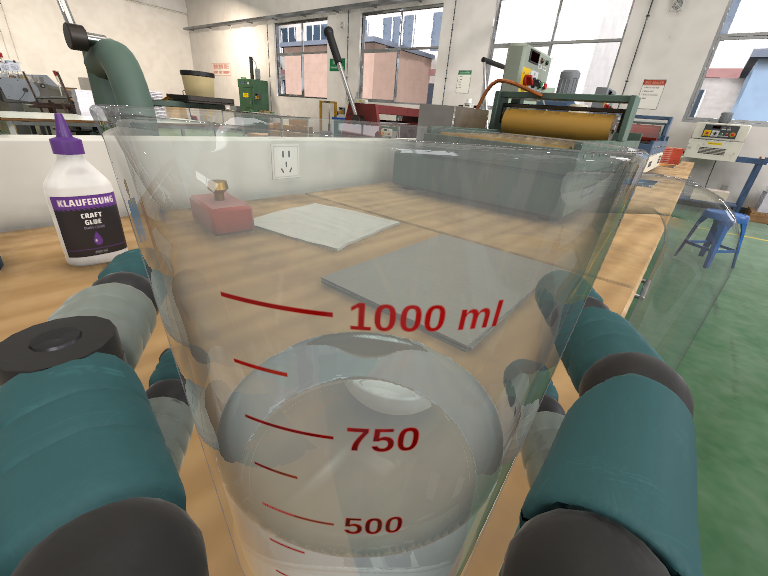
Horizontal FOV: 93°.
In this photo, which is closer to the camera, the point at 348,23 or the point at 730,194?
the point at 730,194

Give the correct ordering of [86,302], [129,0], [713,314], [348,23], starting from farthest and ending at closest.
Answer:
1. [129,0]
2. [348,23]
3. [713,314]
4. [86,302]

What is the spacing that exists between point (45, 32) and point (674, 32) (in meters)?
16.291

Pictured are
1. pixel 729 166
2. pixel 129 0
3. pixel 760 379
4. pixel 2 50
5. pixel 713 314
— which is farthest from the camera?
pixel 129 0

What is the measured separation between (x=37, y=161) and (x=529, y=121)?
1.253m

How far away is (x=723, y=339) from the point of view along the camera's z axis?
2.045 metres

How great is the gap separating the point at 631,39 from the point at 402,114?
22.748ft

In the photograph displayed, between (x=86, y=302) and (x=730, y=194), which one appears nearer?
(x=86, y=302)

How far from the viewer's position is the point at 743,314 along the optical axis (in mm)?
2365

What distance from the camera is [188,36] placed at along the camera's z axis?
13.897 meters

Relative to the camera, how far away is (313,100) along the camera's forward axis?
10.793 metres

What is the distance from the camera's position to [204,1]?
1270.6 cm

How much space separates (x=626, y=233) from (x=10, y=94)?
980.7 centimetres

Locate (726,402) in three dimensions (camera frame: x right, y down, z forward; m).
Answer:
(1.472, 0.492, 1.551)

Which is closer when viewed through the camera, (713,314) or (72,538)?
(72,538)

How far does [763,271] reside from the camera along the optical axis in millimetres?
3206

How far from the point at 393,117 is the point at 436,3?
2.451 meters

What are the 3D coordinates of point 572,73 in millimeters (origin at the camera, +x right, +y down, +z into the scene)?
(1392, -1584, 2665)

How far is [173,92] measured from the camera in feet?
46.341

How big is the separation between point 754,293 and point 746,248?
5.448 feet

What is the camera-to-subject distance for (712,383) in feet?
5.464

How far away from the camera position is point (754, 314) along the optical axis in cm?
237.8

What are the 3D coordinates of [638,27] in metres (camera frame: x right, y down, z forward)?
(4.113, -4.210, 5.835)
